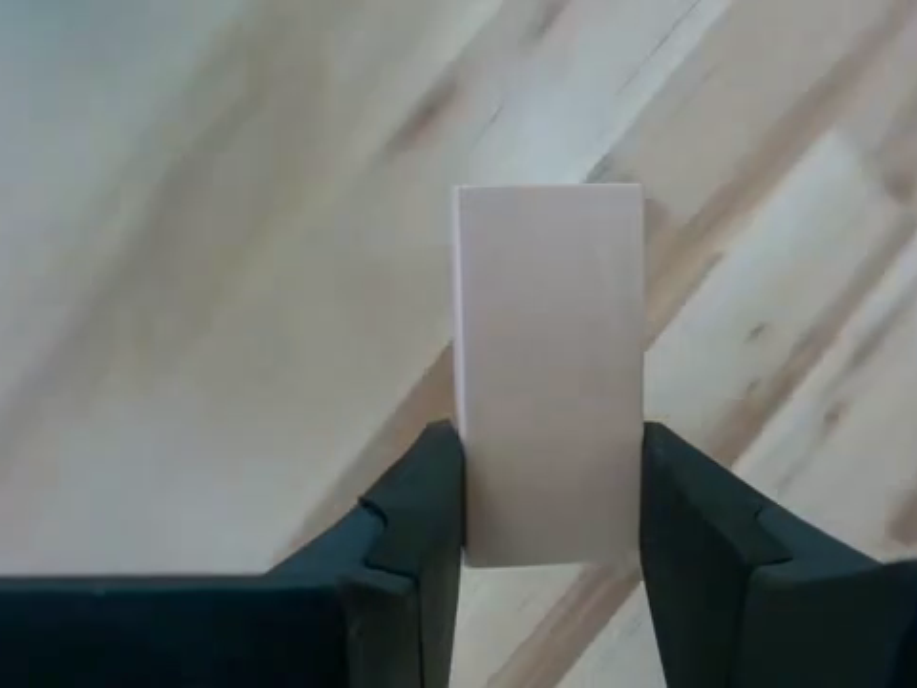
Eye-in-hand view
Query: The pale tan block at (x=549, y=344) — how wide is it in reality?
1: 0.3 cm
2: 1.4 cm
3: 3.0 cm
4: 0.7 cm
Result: 3
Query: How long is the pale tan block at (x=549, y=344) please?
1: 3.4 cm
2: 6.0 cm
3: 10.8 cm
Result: 2
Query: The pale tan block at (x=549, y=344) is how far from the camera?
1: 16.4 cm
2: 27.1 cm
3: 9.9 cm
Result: 3
